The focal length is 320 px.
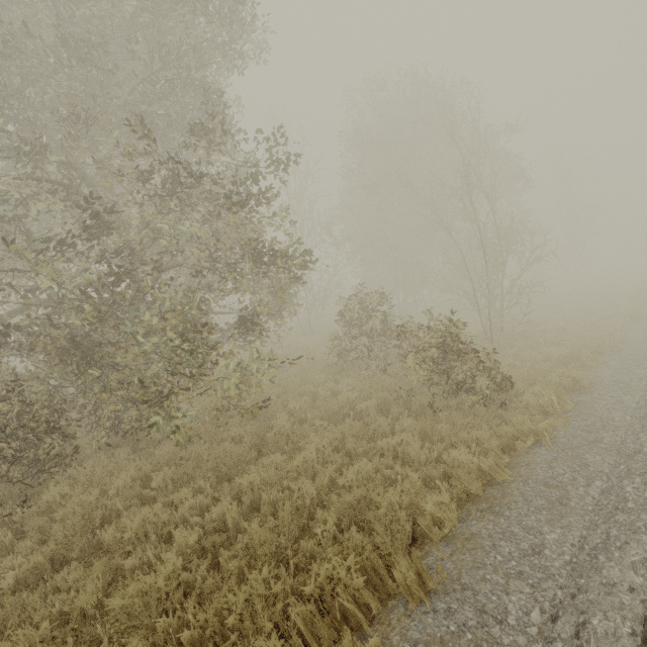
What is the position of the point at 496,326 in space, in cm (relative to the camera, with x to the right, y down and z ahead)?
(676, 10, 1261)

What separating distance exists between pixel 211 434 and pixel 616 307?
20.9m

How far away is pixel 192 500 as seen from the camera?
18.1 feet

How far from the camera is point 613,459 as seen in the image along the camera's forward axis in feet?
16.2

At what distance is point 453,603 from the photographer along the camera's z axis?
10.3ft

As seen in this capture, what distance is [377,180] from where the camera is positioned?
2027 cm

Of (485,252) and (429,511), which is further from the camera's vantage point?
(485,252)

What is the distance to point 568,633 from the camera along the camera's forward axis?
271 cm

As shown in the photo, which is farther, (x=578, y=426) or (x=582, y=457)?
(x=578, y=426)

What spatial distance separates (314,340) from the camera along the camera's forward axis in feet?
59.7

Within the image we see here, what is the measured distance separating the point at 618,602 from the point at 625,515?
132 cm

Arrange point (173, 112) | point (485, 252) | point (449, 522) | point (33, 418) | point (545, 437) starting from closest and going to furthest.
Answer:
point (449, 522) → point (545, 437) → point (33, 418) → point (173, 112) → point (485, 252)

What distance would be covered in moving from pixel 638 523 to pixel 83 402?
9.57 meters

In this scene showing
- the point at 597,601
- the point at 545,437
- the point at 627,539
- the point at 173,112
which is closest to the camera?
the point at 597,601

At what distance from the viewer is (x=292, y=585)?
382 cm

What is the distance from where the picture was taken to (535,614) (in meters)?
2.95

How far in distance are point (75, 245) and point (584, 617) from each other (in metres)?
9.50

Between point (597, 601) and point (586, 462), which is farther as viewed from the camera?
point (586, 462)

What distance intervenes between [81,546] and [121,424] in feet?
14.3

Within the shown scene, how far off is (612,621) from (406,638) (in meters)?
1.71

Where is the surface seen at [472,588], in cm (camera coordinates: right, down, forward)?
(150, 266, 324)

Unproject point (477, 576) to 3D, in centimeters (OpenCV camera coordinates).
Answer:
(160, 263, 337)

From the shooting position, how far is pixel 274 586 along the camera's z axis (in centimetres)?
356
